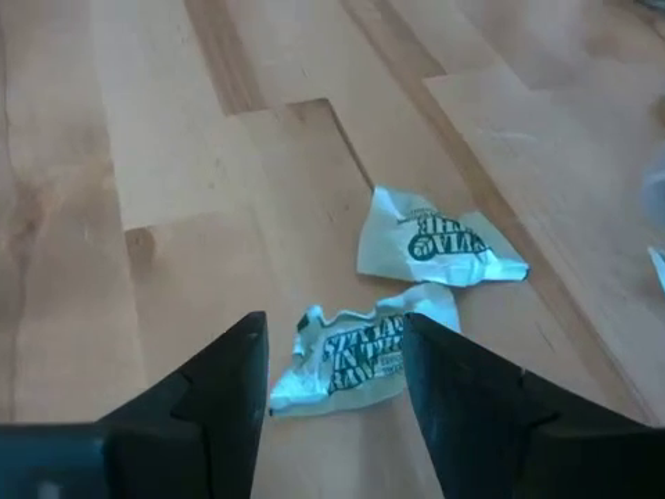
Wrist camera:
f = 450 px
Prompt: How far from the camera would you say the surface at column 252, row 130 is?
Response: Somewhere near 172mm.

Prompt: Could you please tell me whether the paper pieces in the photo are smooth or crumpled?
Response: The paper pieces are crumpled.

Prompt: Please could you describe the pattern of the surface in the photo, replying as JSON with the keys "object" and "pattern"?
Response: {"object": "surface", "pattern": "wood grain in joined planks"}

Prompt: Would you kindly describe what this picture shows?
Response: Two pale paper wrappers with dark printing lie on a wooden surface, with the dark fingers of a gripper reaching in from the bottom of the view.

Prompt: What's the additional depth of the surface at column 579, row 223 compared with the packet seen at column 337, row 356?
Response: Just about 42mm.

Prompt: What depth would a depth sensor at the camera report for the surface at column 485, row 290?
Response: I'd estimate 145mm.

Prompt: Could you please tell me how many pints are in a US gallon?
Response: Eight pints

